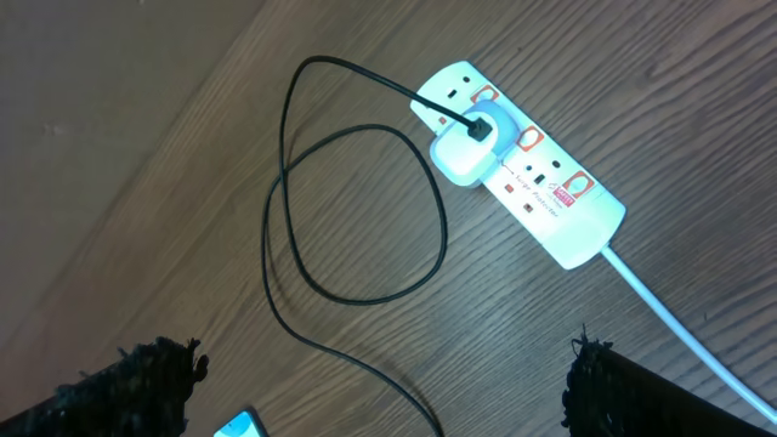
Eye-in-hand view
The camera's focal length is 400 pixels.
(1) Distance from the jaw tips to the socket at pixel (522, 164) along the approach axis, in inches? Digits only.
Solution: 9.6
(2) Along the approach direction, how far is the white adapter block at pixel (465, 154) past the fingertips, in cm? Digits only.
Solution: 23.7
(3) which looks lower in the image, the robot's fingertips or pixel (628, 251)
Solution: the robot's fingertips
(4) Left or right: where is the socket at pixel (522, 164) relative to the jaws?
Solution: right
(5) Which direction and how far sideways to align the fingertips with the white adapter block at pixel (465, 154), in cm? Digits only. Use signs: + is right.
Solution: +6.3
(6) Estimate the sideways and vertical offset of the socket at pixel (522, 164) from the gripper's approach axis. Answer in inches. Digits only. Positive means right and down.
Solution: [+4.4, +1.0]
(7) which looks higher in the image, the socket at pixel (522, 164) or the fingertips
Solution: the socket at pixel (522, 164)
